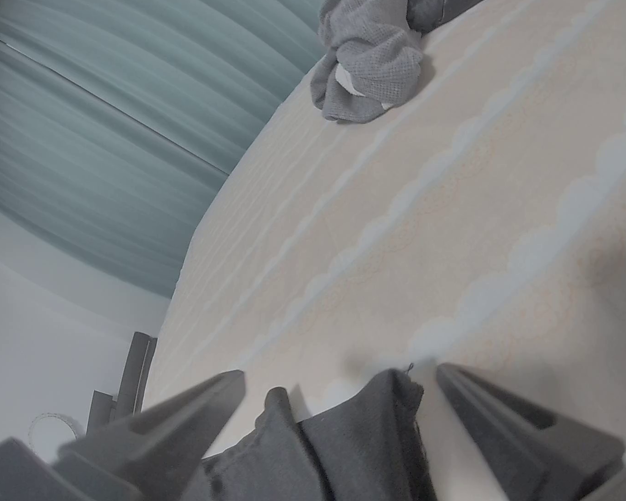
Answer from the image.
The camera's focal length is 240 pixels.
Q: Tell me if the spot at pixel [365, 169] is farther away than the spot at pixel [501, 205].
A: Yes.
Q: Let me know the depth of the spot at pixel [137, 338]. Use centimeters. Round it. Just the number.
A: 190
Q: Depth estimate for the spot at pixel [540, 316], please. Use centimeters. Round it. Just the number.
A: 6
